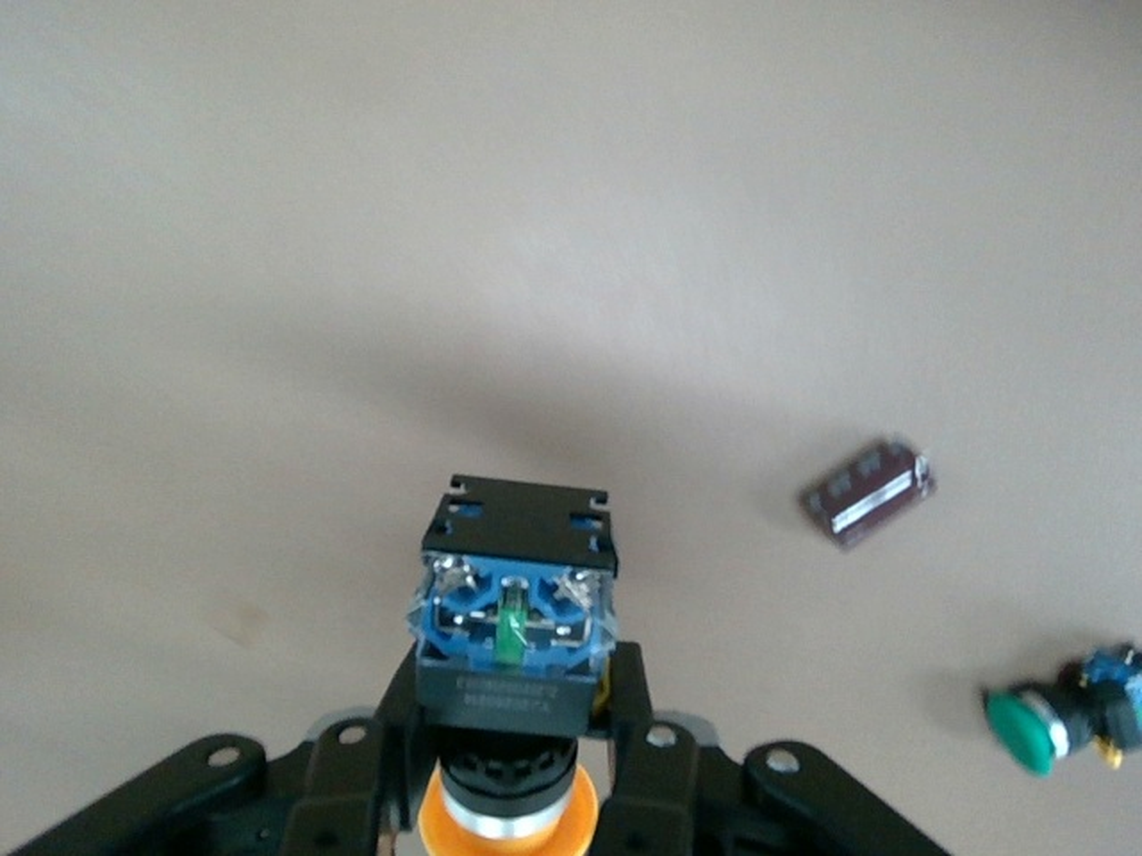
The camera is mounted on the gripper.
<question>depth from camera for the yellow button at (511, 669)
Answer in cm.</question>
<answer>Estimated at 13.0 centimeters.</answer>
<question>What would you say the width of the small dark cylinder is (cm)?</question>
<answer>3.2 centimeters or so.</answer>
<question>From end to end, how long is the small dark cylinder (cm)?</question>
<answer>Somewhere around 5.7 centimeters.</answer>
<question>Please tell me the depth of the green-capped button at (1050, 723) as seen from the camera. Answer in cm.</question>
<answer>About 31.9 centimeters from the camera.</answer>
